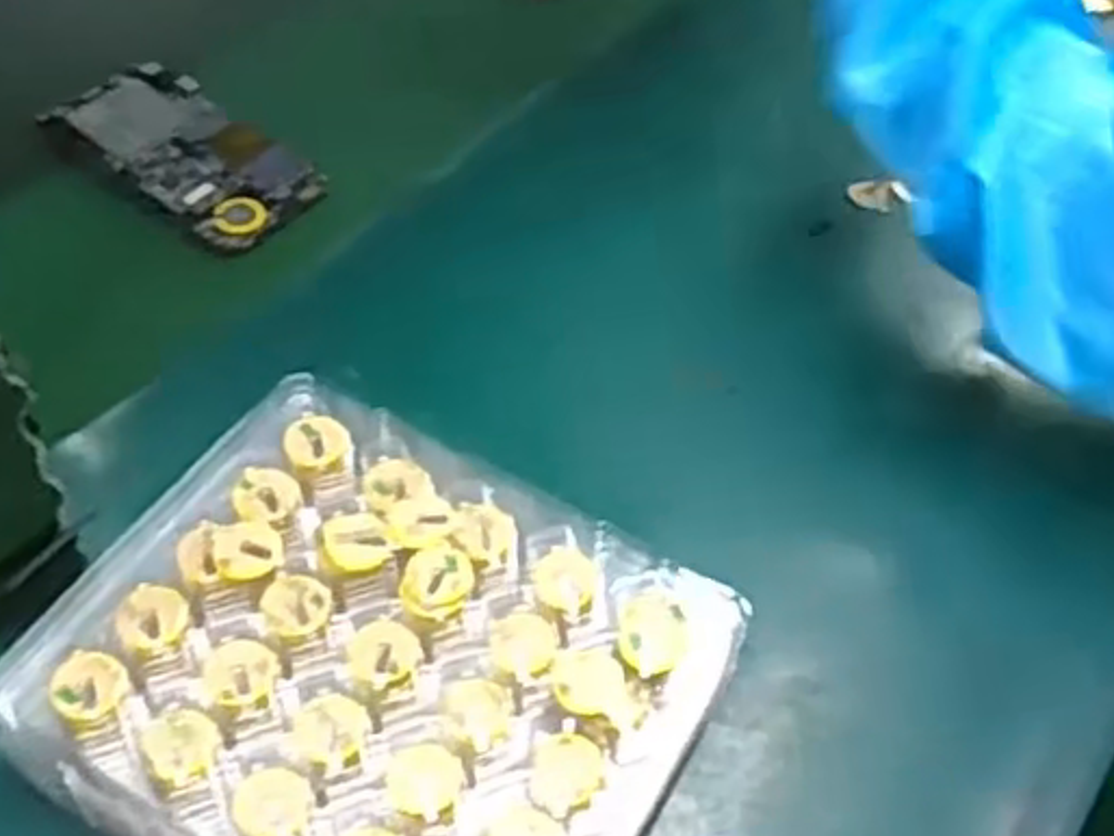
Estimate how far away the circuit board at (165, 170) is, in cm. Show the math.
Edges: (86, 89), (288, 223)
Actual span ≈ 11.3 cm
Span in pixels = sqrt((288 - 86)^2 + (223 - 89)^2) = 242 px
Focal length ≈ 1310 px
Distance = focal length * actual span / span in pixels = 1310 * 11.3 / 242 = 61.2 cm
